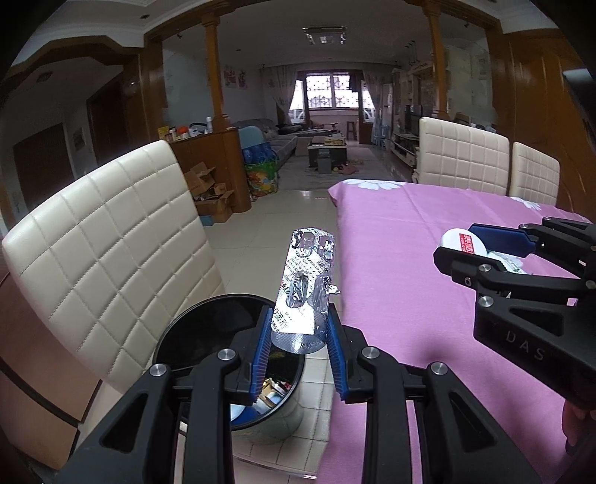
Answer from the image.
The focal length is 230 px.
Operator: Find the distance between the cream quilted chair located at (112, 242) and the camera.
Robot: About 0.270 metres from the camera.
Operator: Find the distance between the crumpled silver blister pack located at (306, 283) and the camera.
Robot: About 0.115 metres from the camera.
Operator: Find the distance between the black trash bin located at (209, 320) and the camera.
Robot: About 0.354 metres from the camera.
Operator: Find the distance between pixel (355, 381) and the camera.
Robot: About 0.065 metres from the camera.
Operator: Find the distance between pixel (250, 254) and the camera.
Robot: About 1.676 metres from the camera.
